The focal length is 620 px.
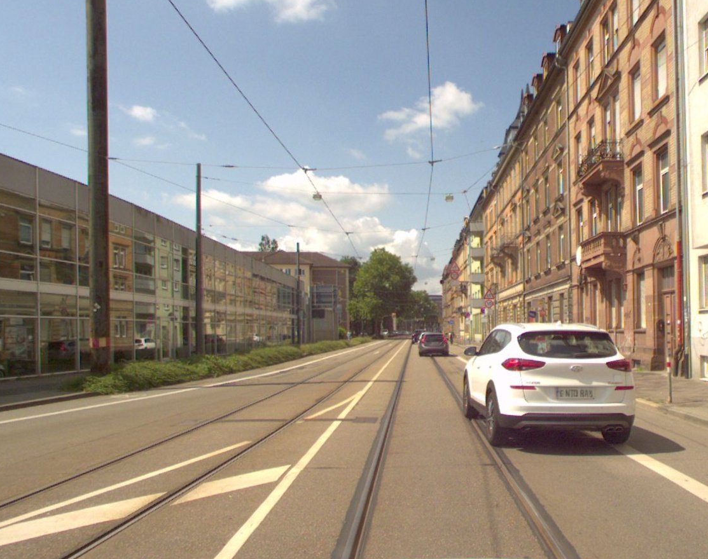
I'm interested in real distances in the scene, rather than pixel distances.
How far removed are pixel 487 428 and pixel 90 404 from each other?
9.65 m

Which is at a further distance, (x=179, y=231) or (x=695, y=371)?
(x=179, y=231)

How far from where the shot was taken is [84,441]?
928 cm

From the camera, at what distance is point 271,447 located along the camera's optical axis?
810 cm

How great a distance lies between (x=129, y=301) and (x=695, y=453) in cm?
2696

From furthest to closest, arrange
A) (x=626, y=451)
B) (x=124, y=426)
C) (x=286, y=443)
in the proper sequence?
(x=124, y=426), (x=286, y=443), (x=626, y=451)

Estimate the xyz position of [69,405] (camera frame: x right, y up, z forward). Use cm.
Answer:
(-618, -283, 1475)

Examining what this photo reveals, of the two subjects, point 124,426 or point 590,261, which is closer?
point 124,426

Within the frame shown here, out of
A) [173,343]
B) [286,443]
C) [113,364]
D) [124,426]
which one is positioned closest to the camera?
[286,443]

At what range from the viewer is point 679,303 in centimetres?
1649

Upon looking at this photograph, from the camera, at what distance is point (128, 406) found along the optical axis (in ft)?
45.1

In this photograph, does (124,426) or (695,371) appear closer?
(124,426)

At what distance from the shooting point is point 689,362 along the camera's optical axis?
15891 millimetres

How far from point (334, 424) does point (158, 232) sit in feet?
77.1

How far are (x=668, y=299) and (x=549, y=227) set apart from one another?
1591cm

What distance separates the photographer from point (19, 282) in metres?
21.9

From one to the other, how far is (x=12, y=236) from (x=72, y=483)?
25.7m

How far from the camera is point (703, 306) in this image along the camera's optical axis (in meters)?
15.4

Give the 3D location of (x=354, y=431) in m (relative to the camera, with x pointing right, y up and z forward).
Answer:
(0.06, -2.28, 9.28)

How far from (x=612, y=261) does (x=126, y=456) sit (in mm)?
18222

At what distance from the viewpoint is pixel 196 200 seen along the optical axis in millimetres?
35720

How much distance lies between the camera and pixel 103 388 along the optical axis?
17.6m

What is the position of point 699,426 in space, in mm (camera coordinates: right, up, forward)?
(5511, -2297, 8945)
